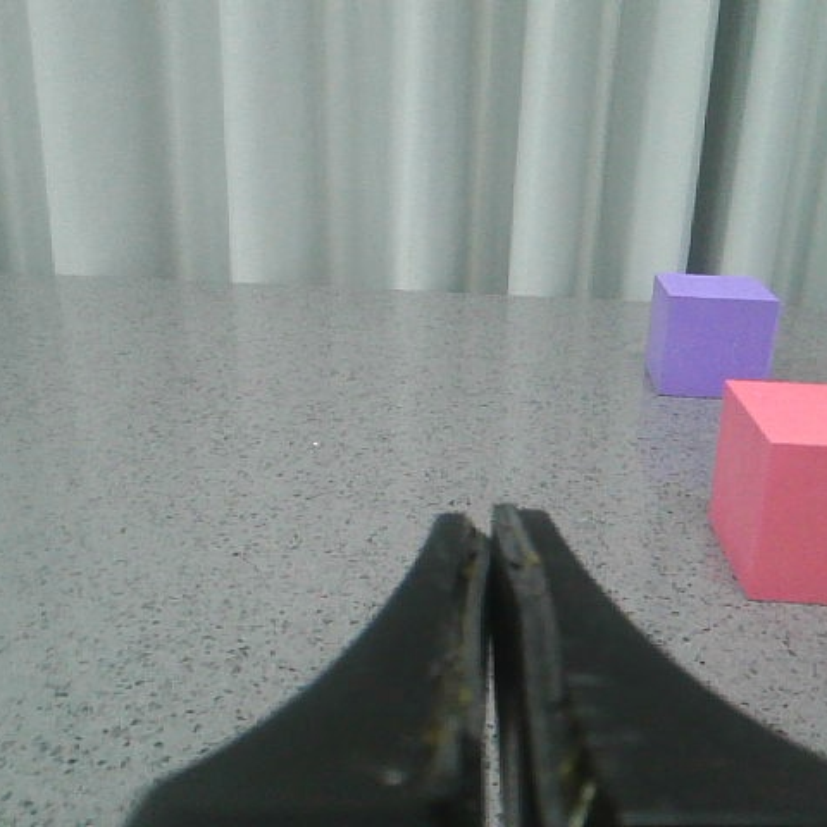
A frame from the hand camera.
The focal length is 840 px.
Q: For the purple cube at <714, 323> to be kept by the crop, which half of the frame should be trimmed off, right or left?
1. right 2. left
A: 2
Q: Assuming x increases rightward, does the purple cube at <714, 323> have a smaller x-coordinate than the image's centre pixel?
1. yes 2. no
A: 2
